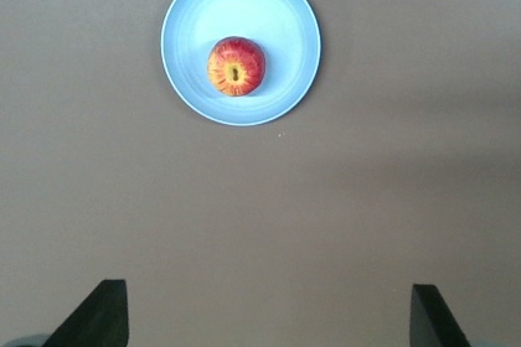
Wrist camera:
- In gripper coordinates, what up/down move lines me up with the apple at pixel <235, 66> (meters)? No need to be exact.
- Up by 0.10 m.
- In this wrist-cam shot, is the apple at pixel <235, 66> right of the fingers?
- No.
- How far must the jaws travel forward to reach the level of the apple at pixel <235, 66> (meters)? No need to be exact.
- 0.41 m.
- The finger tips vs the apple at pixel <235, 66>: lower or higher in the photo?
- Lower.
